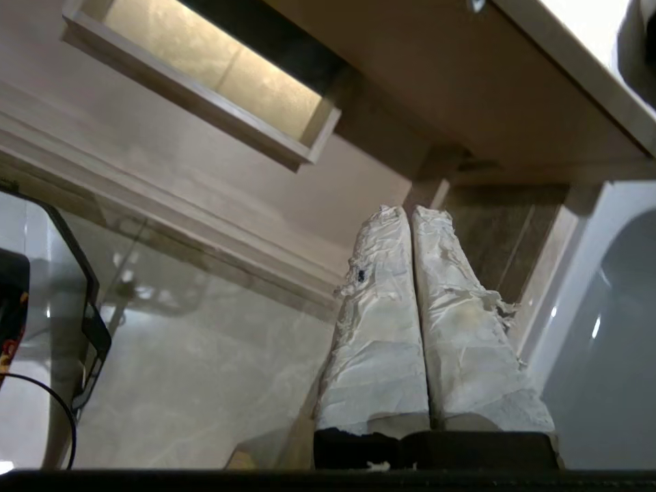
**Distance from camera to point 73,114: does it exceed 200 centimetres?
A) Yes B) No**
B

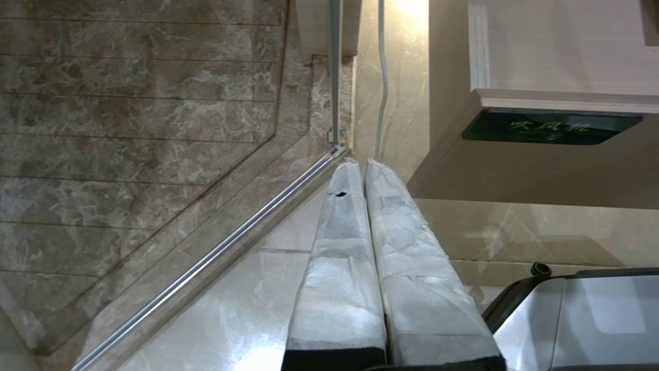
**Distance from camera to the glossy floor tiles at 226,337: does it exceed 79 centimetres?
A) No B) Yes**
A

